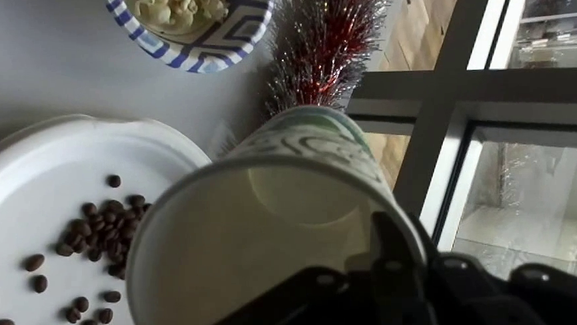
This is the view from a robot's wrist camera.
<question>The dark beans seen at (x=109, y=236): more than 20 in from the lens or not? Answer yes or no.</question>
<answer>No.</answer>
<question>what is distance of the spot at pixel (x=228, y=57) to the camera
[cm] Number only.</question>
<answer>34.5</answer>
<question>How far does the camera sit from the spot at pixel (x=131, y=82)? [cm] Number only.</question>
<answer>33.6</answer>
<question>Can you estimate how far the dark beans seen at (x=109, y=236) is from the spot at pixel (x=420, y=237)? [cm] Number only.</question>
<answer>24.1</answer>
